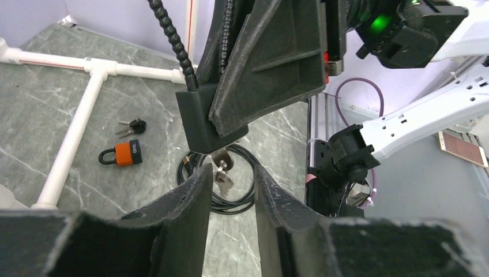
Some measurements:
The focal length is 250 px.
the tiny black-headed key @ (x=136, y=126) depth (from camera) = 20 in
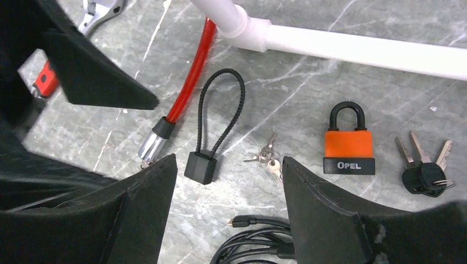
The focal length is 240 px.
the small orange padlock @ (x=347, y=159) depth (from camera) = 9 in
